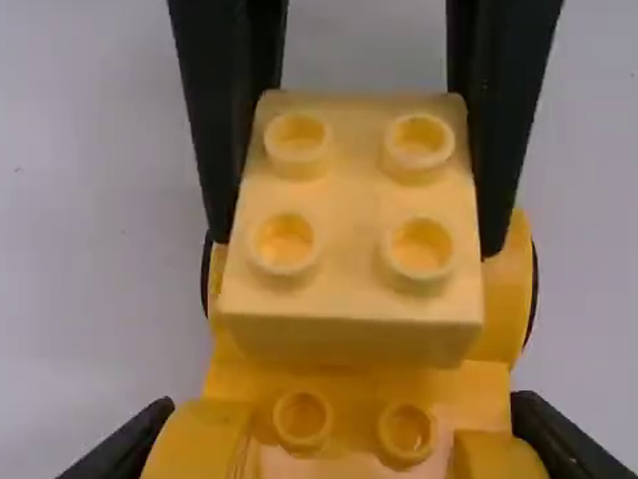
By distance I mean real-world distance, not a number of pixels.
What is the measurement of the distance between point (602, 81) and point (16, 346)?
0.173 meters

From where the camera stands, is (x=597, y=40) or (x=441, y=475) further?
(x=597, y=40)

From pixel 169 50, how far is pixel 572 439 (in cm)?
14.7

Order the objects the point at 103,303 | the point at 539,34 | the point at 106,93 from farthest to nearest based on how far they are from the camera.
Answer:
the point at 106,93 → the point at 103,303 → the point at 539,34

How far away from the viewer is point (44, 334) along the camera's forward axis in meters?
0.111

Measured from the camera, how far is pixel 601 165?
0.139 metres

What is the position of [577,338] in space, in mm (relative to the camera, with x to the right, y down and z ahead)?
(57, 22, 112)

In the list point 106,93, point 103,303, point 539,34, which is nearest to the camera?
point 539,34

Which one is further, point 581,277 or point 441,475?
point 581,277

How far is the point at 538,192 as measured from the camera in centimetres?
13.4

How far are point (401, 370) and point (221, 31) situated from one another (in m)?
0.057

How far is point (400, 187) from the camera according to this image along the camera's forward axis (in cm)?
7.3

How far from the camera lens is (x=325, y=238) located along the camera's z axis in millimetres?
70

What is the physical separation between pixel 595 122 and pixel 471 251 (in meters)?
0.106

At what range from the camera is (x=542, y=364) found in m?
0.109

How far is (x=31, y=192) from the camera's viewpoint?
0.430 feet

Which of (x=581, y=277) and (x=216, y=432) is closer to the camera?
(x=216, y=432)

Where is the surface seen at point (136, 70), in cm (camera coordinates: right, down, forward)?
(-5.4, -5.0, 15.5)

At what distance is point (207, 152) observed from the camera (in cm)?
7.4

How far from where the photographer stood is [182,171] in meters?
0.135

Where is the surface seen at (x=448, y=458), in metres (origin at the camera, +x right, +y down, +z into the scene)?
(0.020, 0.033, 0.078)

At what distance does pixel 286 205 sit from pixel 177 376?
0.054 meters

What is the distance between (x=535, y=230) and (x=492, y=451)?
71mm
